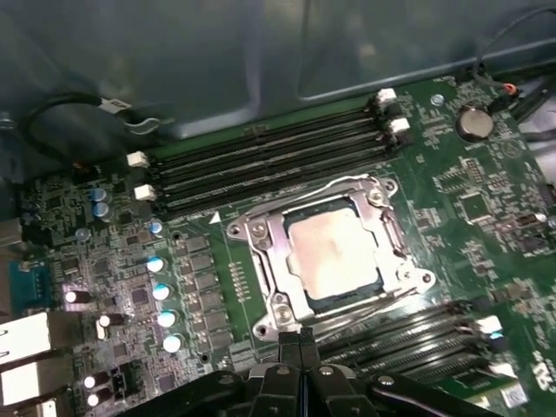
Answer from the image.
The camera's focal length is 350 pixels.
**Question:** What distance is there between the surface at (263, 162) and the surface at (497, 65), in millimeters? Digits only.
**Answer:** 179

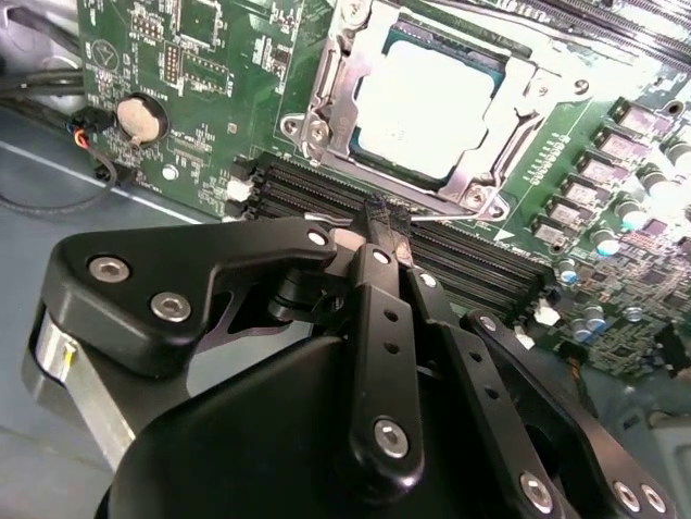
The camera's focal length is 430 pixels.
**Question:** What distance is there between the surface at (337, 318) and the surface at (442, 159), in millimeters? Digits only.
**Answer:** 93

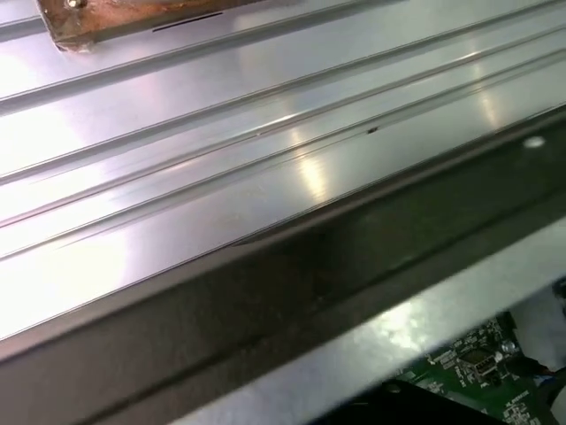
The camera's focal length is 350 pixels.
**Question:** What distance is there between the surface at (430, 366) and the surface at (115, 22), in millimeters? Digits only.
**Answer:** 263

